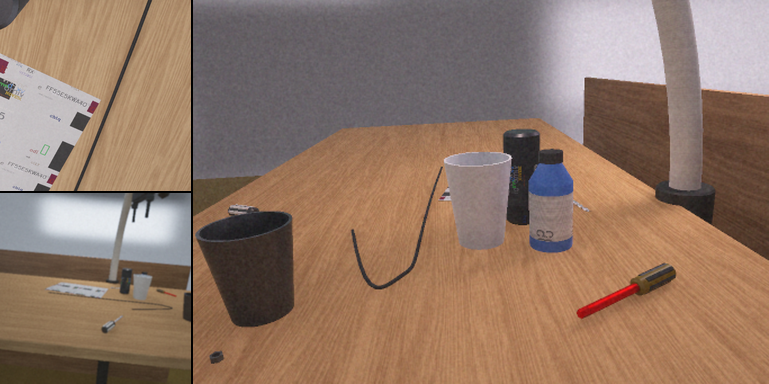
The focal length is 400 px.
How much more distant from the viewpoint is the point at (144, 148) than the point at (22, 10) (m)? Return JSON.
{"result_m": 0.078}
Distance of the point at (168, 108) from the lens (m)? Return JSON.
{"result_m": 0.524}
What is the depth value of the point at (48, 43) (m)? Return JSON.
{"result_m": 0.491}
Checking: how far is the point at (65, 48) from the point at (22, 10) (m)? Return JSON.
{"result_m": 0.065}
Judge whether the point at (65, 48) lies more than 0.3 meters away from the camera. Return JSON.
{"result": true}
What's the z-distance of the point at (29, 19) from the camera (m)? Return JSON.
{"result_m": 0.478}
